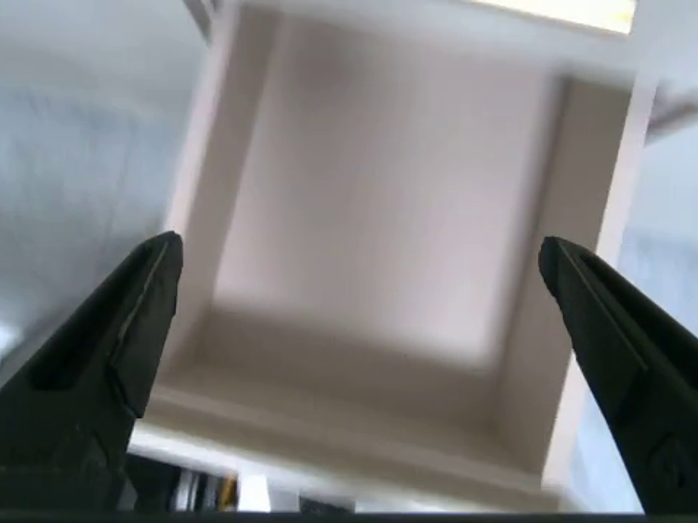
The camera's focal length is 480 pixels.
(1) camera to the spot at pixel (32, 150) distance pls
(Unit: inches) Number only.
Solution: 35.8
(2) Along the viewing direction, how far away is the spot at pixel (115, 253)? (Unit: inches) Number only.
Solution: 35.3
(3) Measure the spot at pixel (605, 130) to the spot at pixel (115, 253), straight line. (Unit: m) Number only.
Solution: 0.837
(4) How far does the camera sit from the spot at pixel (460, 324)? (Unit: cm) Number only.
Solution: 53.2
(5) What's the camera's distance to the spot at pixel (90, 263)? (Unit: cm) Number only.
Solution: 90.0
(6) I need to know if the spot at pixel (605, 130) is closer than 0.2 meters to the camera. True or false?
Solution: false
